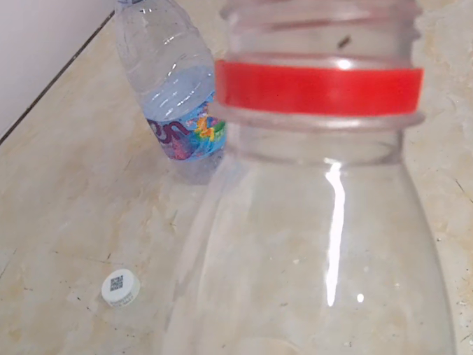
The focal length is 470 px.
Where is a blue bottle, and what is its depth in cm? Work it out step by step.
Position in the image: (171, 78)
Edge pixels: (126, 73), (203, 38)
Apparent size = √((203 - 126)² + (73 - 38)²) = 85 px
True size ≈ 6.9 cm
Distance = focal length × true size / apparent size = 470 × 6.9 / 85 = 38.2 cm
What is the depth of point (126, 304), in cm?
39.3
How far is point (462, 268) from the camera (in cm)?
34.3
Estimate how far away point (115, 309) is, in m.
0.393
